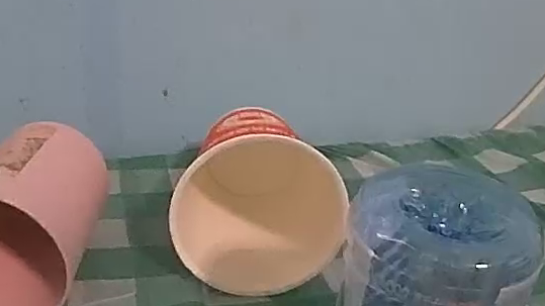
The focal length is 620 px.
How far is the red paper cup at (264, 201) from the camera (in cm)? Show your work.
Actual size ~ 9.1 cm
Edges: (198, 278), (312, 146)
Apparent size = sqrt((312 - 198)**2 + (278 - 146)**2) = 174 px
Depth = focal length * actual size / apparent size = 620 * 9.1 / 174 = 32.4 cm
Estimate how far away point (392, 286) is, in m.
0.183
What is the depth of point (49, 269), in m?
0.316
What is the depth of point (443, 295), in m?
0.174
